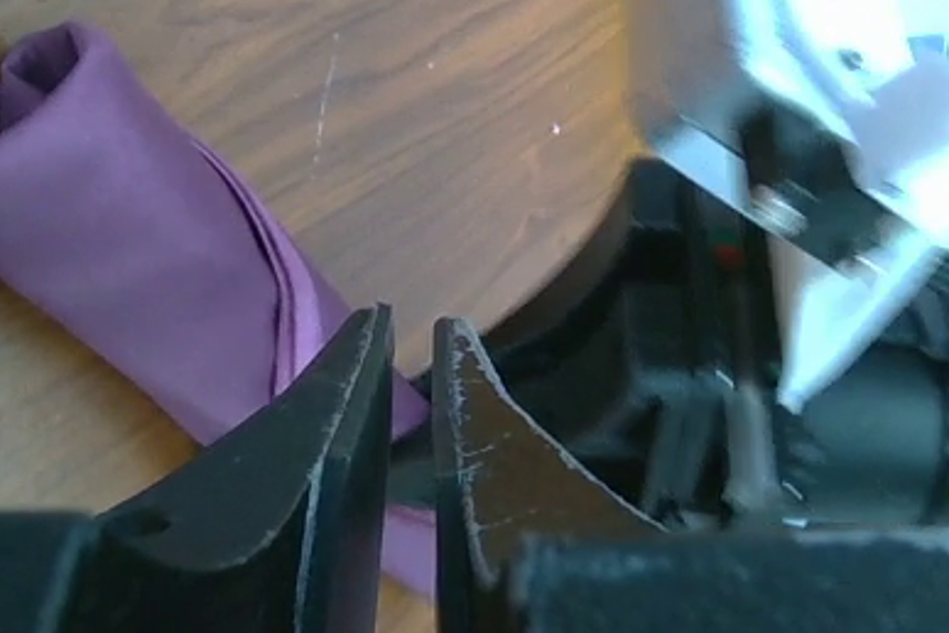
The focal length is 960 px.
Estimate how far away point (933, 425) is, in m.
0.188
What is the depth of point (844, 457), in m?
0.187
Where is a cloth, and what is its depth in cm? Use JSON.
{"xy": [60, 170], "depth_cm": 16.9}
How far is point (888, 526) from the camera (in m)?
0.198
